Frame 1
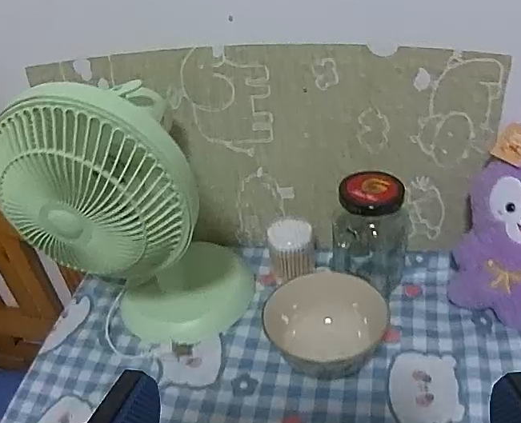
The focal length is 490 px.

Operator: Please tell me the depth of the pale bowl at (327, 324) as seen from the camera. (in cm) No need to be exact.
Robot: 51
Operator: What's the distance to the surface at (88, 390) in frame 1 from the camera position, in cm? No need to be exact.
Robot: 51
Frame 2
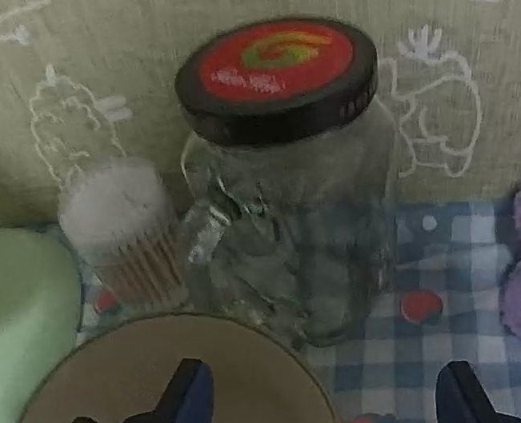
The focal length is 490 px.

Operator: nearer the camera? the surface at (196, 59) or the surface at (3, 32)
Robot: surface at (196, 59)
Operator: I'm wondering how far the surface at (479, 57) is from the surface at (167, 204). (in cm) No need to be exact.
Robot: 17
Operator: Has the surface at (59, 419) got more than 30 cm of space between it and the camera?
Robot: nope
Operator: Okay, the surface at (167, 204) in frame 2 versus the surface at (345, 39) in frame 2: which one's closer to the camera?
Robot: surface at (345, 39) in frame 2
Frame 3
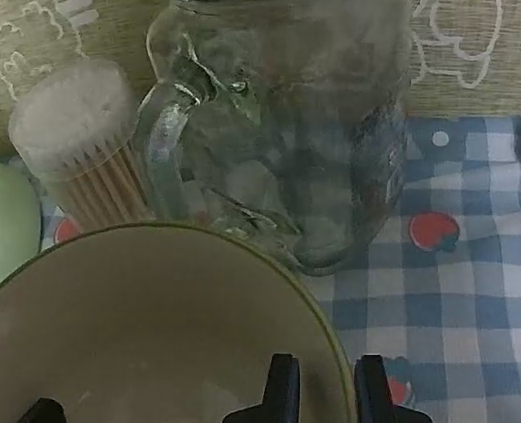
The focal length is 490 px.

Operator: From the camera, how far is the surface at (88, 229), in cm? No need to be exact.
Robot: 23
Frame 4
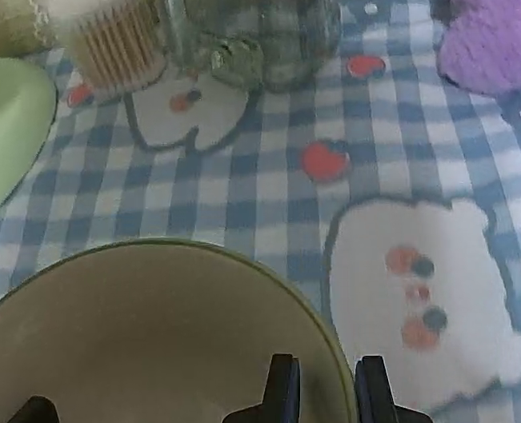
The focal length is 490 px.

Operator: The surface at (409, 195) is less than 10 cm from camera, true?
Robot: nope
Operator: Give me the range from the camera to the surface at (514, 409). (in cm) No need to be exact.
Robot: 16
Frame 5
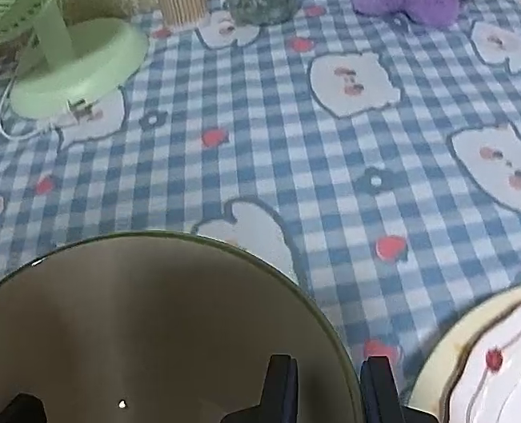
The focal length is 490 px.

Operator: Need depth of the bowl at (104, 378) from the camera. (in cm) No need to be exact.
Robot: 15
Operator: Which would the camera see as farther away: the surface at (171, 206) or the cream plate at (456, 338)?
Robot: surface at (171, 206)
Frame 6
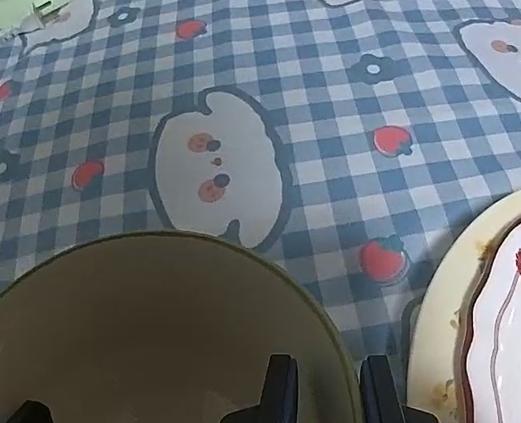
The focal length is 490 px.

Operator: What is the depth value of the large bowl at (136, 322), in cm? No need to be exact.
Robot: 15
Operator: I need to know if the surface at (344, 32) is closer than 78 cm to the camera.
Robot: yep
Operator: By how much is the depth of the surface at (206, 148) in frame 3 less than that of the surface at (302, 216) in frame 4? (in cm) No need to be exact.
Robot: 8
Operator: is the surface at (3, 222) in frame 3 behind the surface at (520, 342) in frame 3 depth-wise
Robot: yep
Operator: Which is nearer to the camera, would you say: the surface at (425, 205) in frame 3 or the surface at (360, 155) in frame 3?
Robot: surface at (360, 155) in frame 3
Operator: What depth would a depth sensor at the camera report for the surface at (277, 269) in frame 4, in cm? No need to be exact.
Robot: 21
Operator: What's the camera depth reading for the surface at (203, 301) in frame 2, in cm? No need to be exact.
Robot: 19
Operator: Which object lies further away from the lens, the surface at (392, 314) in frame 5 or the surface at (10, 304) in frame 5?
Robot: surface at (392, 314) in frame 5
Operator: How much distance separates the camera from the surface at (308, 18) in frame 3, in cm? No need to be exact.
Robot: 12
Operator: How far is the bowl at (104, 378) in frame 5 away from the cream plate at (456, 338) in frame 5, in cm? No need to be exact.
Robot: 18
